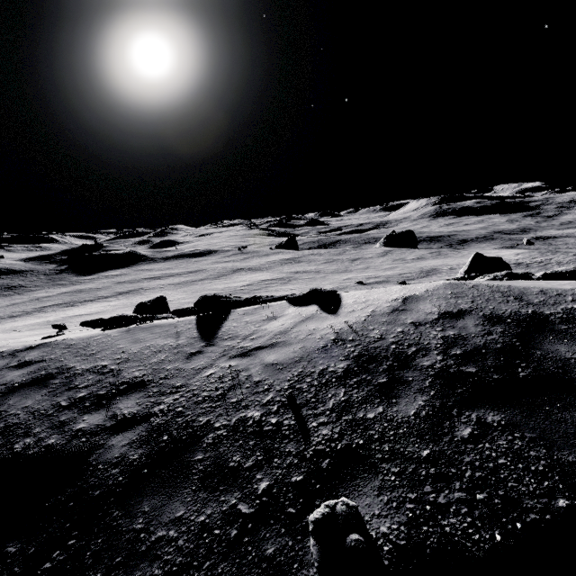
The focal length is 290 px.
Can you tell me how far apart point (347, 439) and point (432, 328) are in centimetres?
281

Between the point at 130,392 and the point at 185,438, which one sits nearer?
the point at 185,438

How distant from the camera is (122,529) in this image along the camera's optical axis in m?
3.00

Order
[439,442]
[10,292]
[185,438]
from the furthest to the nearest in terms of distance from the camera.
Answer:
[10,292] → [185,438] → [439,442]

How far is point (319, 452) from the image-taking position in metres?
3.34

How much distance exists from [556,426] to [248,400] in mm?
3746

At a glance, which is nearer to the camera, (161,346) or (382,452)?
(382,452)

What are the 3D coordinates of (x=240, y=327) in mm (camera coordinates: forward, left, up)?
(7406, 1215, -1007)

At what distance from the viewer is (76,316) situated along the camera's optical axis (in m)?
42.1

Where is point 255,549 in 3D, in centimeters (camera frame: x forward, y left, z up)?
(259, 30, -235)

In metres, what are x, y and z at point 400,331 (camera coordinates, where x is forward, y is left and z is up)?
(5.28, -2.05, -0.80)

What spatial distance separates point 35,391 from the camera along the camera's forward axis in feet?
18.0

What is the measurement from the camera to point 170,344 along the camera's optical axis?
22.5ft

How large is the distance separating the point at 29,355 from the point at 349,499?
8.06m

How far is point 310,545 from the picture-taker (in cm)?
253

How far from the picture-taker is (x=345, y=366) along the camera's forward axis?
4.66m

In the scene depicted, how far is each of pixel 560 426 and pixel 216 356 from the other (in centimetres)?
538

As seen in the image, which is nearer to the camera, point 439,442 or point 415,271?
point 439,442

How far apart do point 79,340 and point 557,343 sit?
32.9 feet

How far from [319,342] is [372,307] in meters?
1.74

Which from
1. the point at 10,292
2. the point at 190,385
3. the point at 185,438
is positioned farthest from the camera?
the point at 10,292

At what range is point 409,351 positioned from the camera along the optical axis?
15.5 ft

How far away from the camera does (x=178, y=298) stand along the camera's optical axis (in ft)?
160
